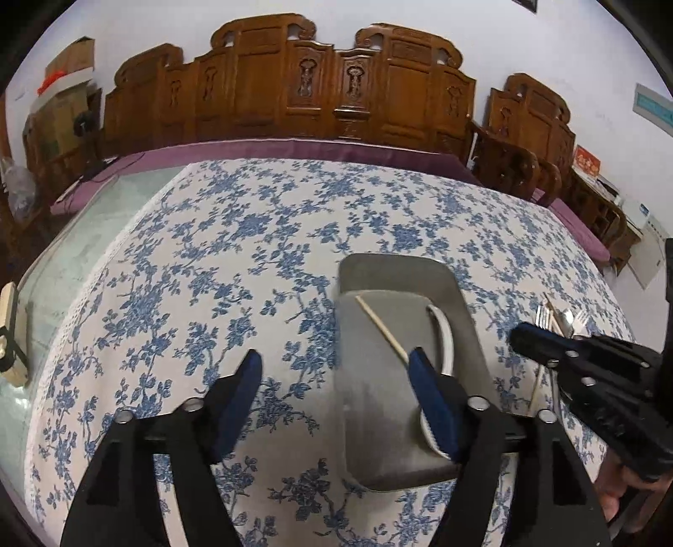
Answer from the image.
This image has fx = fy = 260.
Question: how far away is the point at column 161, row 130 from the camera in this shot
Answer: Around 95.3 cm.

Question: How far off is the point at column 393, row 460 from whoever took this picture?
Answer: About 17.1 cm from the camera.

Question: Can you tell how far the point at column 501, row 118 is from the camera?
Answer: About 92.9 cm from the camera.

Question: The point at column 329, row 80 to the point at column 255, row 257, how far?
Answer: roughly 106.5 cm

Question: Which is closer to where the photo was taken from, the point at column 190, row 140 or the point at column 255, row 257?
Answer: The point at column 255, row 257 is nearer the lens.

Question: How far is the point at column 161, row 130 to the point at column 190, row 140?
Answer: About 21.6 cm apart.

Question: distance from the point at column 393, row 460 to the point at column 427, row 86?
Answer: Somewhere around 134.7 cm.

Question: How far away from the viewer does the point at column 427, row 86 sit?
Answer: Maybe 88.9 cm.

